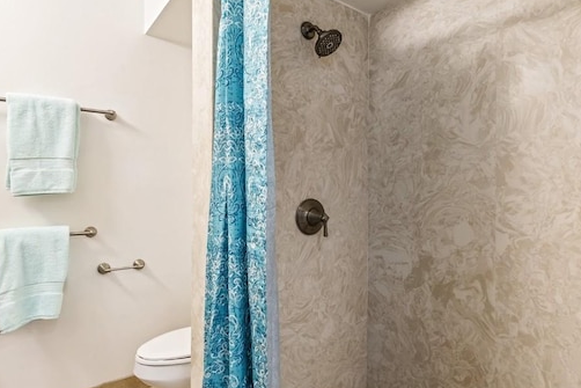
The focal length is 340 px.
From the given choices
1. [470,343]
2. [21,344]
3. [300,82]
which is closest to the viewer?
[470,343]

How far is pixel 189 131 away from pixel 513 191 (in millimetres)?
1849

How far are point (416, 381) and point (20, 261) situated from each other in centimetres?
190

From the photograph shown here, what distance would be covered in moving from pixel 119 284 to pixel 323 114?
1.50 m

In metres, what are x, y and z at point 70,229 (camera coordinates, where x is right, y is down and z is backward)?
(-1.14, 0.19, -1.87)

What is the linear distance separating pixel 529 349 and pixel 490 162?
0.67 meters

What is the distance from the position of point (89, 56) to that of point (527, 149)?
2153mm

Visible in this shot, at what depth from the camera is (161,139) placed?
2150 millimetres

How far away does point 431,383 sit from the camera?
4.49ft

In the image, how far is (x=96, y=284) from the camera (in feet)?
6.41

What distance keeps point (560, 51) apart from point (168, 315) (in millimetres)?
2339

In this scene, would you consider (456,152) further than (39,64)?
No

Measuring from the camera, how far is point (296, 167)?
147 centimetres

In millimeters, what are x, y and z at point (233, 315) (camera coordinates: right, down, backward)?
(-156, 340, -955)

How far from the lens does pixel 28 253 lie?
1723mm

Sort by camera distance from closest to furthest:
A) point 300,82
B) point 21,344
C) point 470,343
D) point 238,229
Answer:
1. point 238,229
2. point 470,343
3. point 300,82
4. point 21,344

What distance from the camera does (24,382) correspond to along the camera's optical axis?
1773mm

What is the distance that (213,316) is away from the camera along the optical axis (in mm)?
1041

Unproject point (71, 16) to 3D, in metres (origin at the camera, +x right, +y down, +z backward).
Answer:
(-1.14, -0.93, -1.90)

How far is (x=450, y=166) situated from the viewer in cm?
134

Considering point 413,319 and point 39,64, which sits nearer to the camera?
point 413,319

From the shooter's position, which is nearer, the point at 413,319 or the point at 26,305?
the point at 413,319

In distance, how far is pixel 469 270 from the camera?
1.26m
